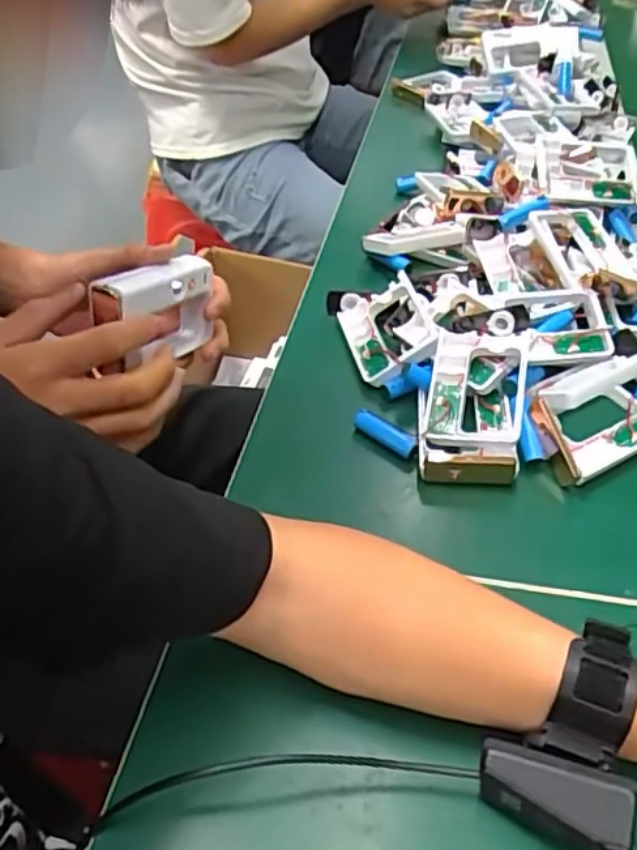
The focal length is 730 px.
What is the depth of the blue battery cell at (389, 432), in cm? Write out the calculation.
Opposite edges: (354, 418), (416, 451)
Actual span ≈ 4.9 cm
Span in pixels = √((416 − 354)² + (451 − 418)²) = 70 px
Distance = focal length × actual span ÷ span in pixels = 730 × 4.9 ÷ 70 = 51.1 cm
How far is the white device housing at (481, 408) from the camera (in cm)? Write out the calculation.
Opposite edges: (474, 333), (474, 484)
Actual span ≈ 10.8 cm
Span in pixels = 484 − 333 = 151 px
Distance = focal length × actual span ÷ span in pixels = 730 × 10.8 ÷ 151 = 52.2 cm
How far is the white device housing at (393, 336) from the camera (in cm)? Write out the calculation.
Opposite edges: (344, 293), (383, 385)
Actual span ≈ 8.0 cm
Span in pixels = √((383 − 344)² + (385 − 293)²) = 100 px
Distance = focal length × actual span ÷ span in pixels = 730 × 8.0 ÷ 100 = 58.4 cm
